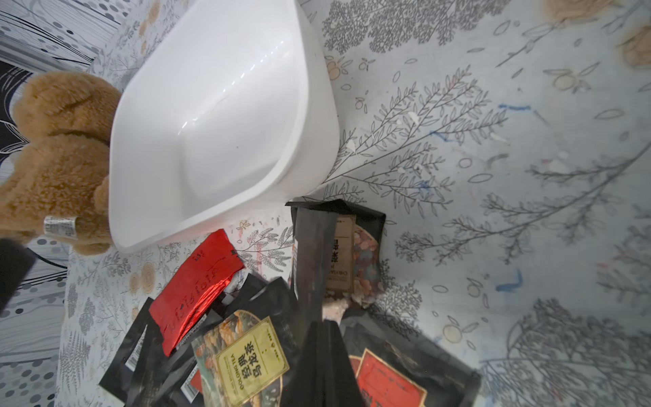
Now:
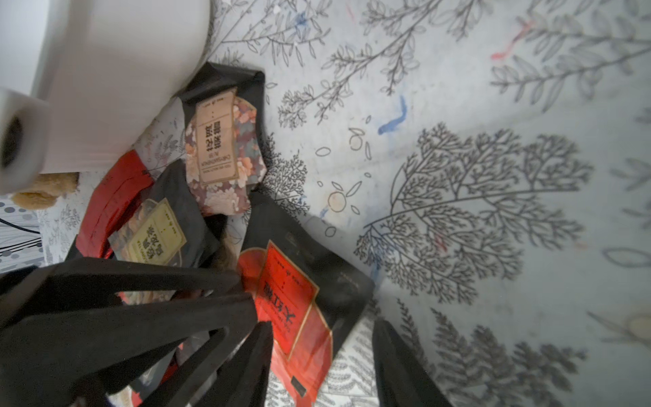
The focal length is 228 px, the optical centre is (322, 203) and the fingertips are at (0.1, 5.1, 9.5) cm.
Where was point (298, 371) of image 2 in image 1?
out of view
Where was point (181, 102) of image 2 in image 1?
[289, 206]
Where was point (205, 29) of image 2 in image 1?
[332, 164]
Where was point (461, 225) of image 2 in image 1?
[576, 383]
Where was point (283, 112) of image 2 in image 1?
[400, 246]
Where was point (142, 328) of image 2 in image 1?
out of view
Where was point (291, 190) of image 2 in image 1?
[403, 311]
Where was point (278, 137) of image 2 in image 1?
[393, 264]
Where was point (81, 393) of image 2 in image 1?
out of view
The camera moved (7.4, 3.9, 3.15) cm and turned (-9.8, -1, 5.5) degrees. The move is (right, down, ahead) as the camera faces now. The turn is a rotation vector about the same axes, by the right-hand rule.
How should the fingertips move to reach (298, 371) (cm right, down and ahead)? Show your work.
Match in image 1: out of view, so can't triangulate
Depth ≈ 11.7 cm
Right of the camera ≈ -1.3 cm
Down from the camera ≈ 8.0 cm
Offset = (right, down, depth) - fingertips = (-1.3, 8.0, 11.7) - (0.1, 5.1, 9.5) = (-1.4, 2.9, 2.2) cm
If I closed now, would that point be between the fingertips? no
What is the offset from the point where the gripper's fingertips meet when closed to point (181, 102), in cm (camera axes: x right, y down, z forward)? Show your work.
Match in image 1: (289, 206)
Lens distortion: small
Without the rotation = (289, 206) rotated by (9.8, 1, -5.5) degrees = (291, 170)
Disparity in x = 291 - 181 = 110 px
Pixels from centre = 291 - 322 = -31 px
Depth = (focal length * move right - pixels from centre * move ahead) / disparity = (228 * 7.4 - (-31) * 3.15) / 110 = (1687.2 - (-97.65)) / 110 = 1784.85 / 110 = 16.2 cm
Right of the camera ≈ -10.0 cm
Down from the camera ≈ -6.8 cm
Offset = (right, down, depth) - fingertips = (-10.0, -6.8, 16.2) - (0.1, 5.1, 9.5) = (-10.1, -11.9, 6.7) cm
If I closed now, would that point be between the fingertips? no
